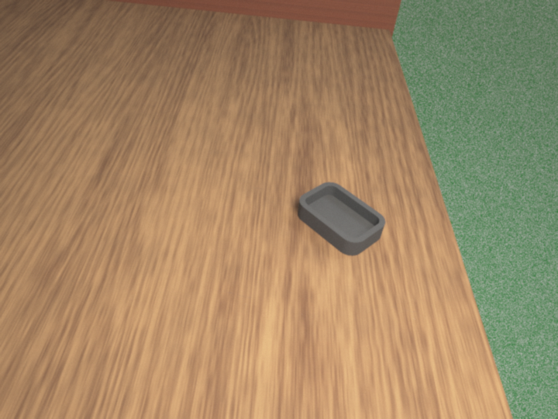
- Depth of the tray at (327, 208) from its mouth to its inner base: 0.7 inches
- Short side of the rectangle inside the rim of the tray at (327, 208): 2.4 inches
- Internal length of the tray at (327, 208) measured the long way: 3.8 inches
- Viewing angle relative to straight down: 47 degrees
